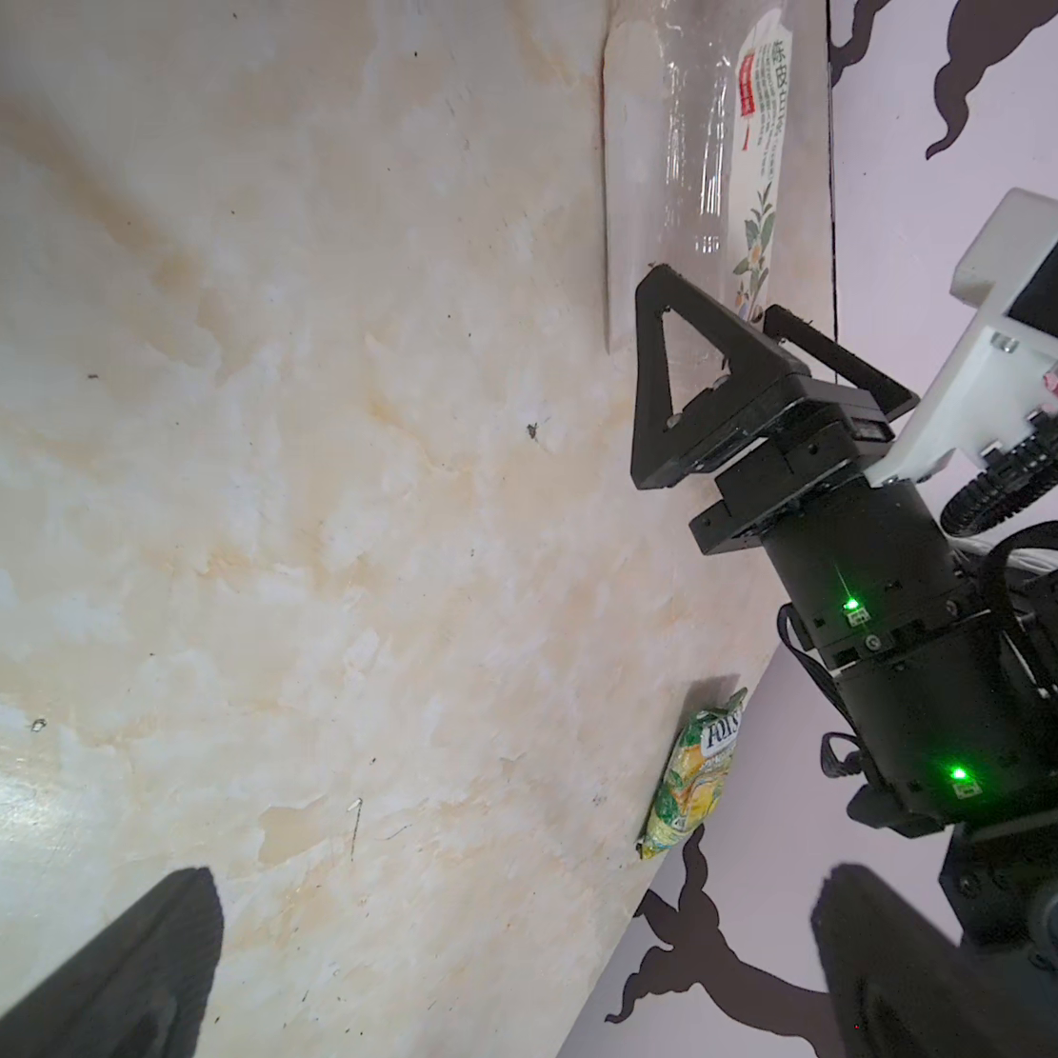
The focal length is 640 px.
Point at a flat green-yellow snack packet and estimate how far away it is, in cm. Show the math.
Position in the image: (697, 781)
Opposite edges: (665, 853), (721, 706)
Apparent size = sqrt((721 - 665)**2 + (853 - 706)**2) = 157 px
True size ~ 14.3 cm
Distance from the camera = focal length * true size / apparent size = 640 * 14.3 / 157 = 58.3 cm
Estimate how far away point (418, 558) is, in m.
0.270
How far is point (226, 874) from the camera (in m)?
0.252
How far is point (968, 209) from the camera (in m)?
0.456
